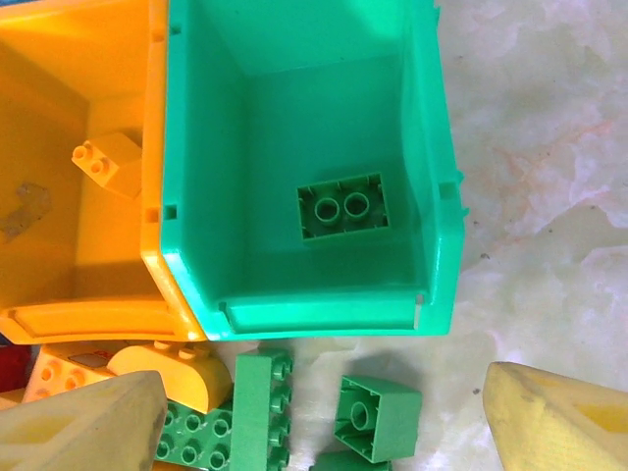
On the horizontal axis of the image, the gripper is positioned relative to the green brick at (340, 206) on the left.
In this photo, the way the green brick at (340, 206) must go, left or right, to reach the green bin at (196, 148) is left.
